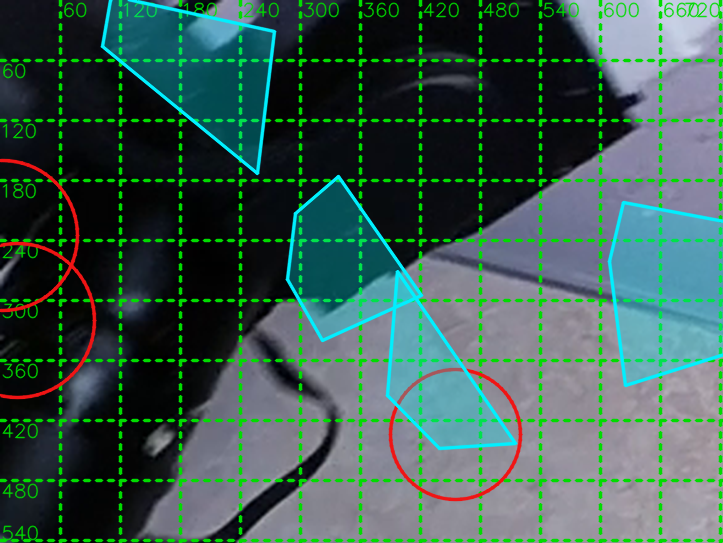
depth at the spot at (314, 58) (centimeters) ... 15.1
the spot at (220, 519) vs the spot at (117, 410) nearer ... spot at (117, 410)
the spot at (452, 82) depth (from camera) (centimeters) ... 14.4
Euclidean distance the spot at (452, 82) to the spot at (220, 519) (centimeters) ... 34.4
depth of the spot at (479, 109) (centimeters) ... 14.7
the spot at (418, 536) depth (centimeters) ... 42.1
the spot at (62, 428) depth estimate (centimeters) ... 16.0
